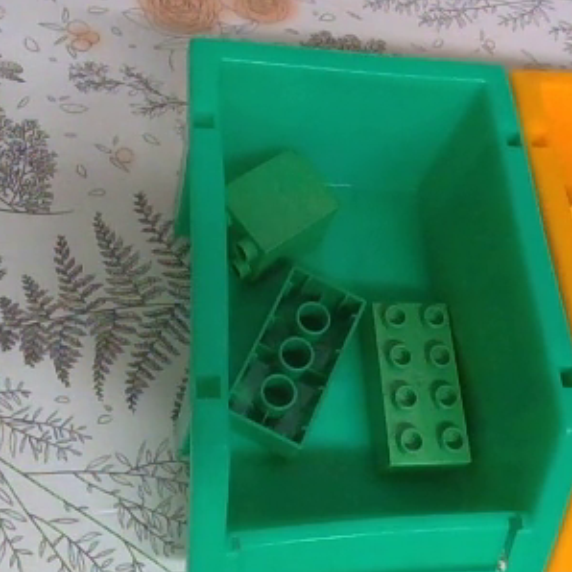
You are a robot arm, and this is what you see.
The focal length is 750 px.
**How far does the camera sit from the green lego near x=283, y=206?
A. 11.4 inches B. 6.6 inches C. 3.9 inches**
A.

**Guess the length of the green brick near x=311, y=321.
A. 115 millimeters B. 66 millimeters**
B.

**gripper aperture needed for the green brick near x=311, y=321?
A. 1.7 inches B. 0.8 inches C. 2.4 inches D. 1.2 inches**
D.

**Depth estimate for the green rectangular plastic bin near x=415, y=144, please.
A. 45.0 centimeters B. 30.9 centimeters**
B.

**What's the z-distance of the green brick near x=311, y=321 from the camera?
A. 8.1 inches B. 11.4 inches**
B.

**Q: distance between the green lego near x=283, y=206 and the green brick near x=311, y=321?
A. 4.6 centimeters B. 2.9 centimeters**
A.

